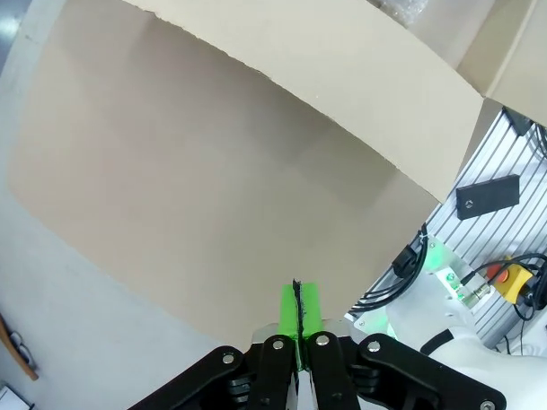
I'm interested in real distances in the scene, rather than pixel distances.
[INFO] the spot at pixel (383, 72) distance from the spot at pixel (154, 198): 322 millimetres.
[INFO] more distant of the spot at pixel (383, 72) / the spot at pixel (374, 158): The spot at pixel (374, 158).
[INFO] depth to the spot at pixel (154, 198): 416 millimetres.
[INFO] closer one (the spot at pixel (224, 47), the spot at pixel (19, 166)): The spot at pixel (224, 47).
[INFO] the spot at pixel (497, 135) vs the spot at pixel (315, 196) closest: The spot at pixel (315, 196).
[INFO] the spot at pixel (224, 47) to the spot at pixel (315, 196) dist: 234 millimetres.
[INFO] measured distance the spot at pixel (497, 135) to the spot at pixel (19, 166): 845 millimetres.
